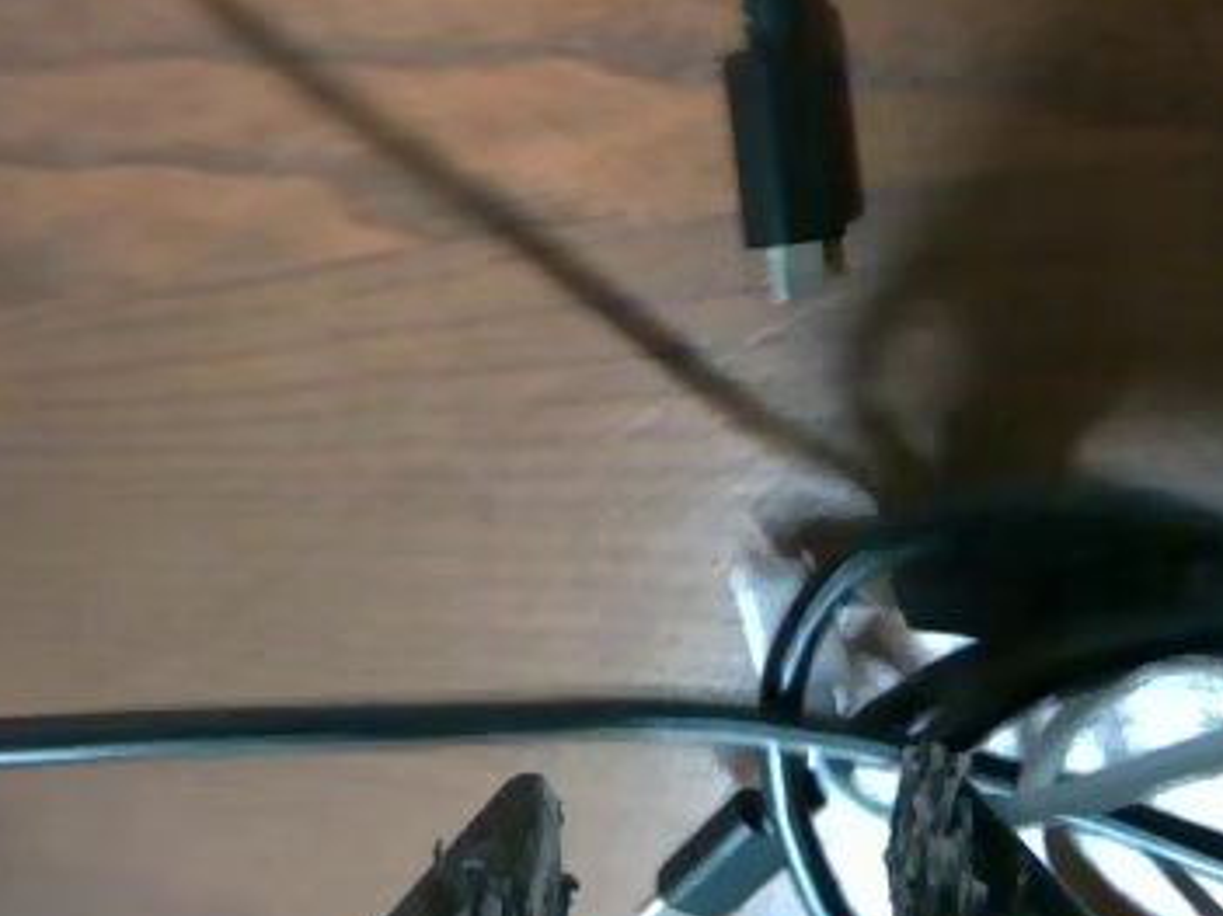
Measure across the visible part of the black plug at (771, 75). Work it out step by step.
Physical size ~ 1.3 cm
Edges: (725, 81), (846, 67)
Size in pixels = sqrt((846 - 725)**2 + (81 - 67)**2) = 122 px
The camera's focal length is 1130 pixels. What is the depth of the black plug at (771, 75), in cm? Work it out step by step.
Depth = focal length * physical size / size in pixels = 1130 * 1.3 / 122 = 12.0 cm
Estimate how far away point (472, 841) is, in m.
0.082
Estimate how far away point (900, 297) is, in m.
0.127
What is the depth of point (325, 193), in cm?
15.5
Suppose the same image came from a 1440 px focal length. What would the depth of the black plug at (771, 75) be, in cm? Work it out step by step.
Depth = focal length * physical size / size in pixels = 1440 * 1.3 / 122 = 15.3 cm
